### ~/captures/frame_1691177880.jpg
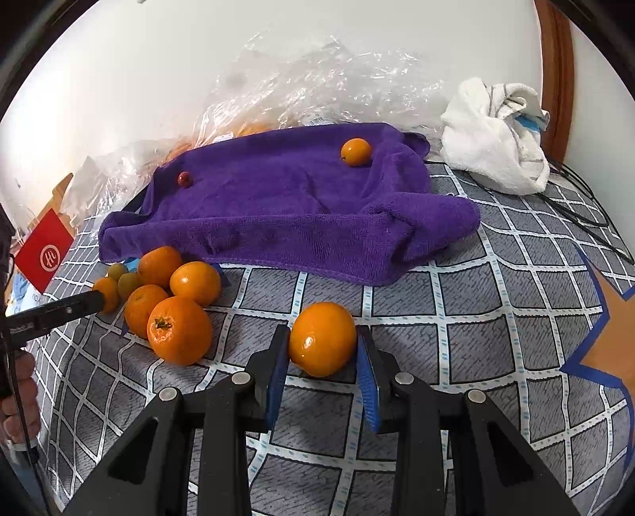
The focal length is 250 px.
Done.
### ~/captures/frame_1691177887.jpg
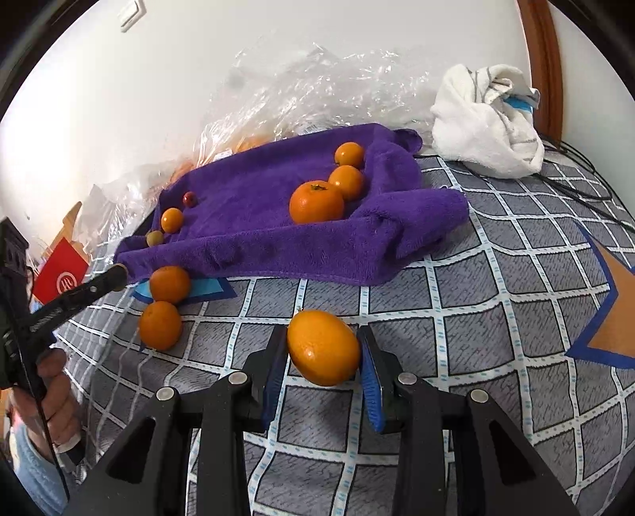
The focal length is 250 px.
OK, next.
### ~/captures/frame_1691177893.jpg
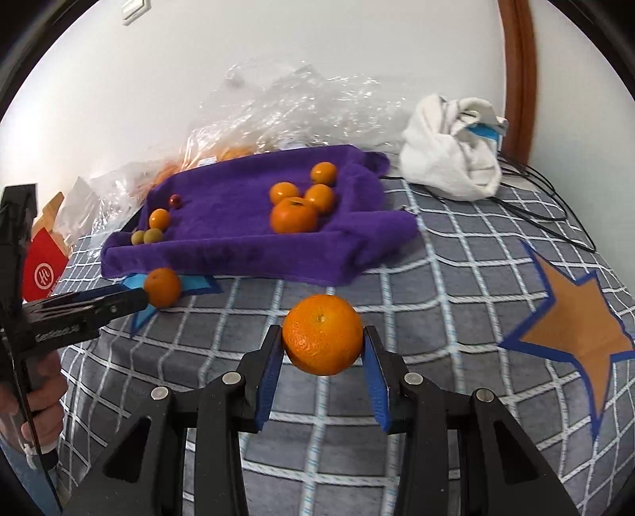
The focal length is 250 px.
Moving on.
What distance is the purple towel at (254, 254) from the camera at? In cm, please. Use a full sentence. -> From where the picture was taken, the purple towel at (254, 254) is about 19.7cm away.
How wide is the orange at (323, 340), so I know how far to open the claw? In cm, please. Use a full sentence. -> The real-world width of the orange at (323, 340) is close to 3.7cm.
